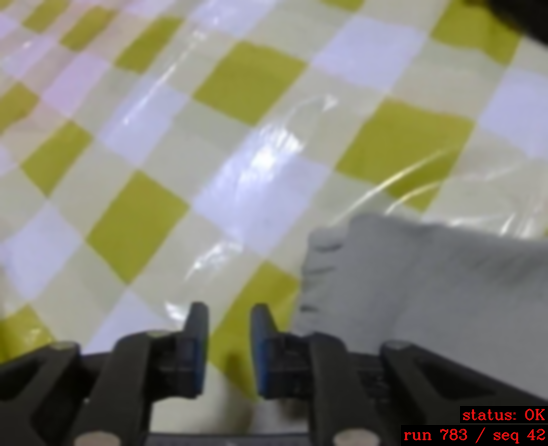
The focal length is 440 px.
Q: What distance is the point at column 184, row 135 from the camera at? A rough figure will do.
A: 263 mm
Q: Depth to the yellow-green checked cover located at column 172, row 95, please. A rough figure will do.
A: 281 mm
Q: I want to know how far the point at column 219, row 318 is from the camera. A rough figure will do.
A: 209 mm
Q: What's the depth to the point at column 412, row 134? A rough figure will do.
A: 218 mm
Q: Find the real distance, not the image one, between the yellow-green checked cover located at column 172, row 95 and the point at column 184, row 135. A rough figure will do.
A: 39 mm
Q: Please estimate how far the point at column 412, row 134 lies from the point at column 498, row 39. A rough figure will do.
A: 96 mm
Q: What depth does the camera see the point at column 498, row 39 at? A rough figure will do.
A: 230 mm
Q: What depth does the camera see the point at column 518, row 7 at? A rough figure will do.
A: 221 mm
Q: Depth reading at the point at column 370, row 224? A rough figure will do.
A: 188 mm
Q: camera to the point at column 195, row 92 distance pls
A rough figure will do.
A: 274 mm
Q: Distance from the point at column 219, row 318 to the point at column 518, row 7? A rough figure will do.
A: 256 mm
